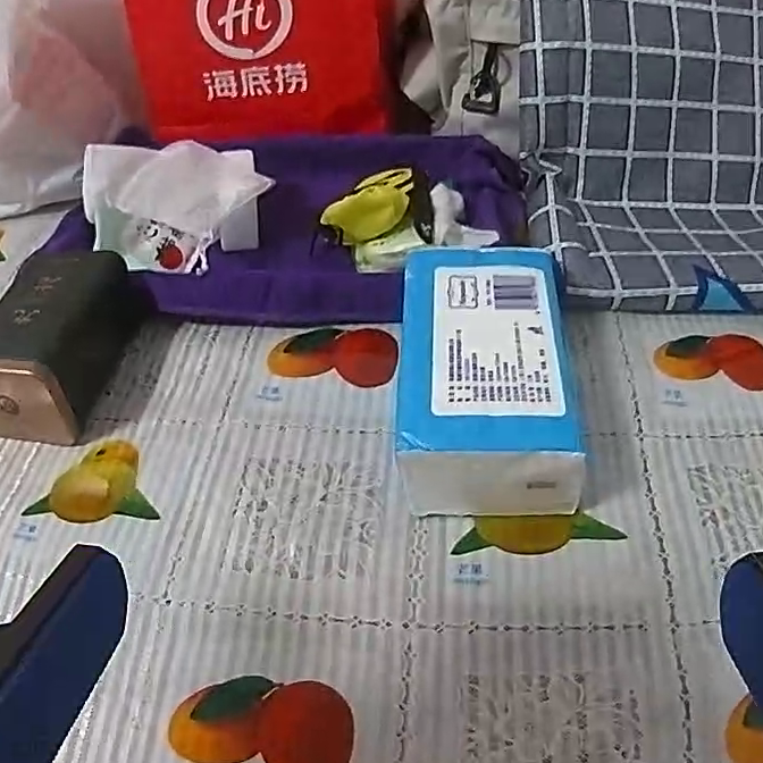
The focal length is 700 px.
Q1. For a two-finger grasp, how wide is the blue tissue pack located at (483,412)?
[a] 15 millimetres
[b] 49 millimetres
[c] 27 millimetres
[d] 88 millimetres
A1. d

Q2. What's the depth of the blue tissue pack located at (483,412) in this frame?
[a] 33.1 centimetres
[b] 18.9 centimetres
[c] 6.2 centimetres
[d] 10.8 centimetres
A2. a

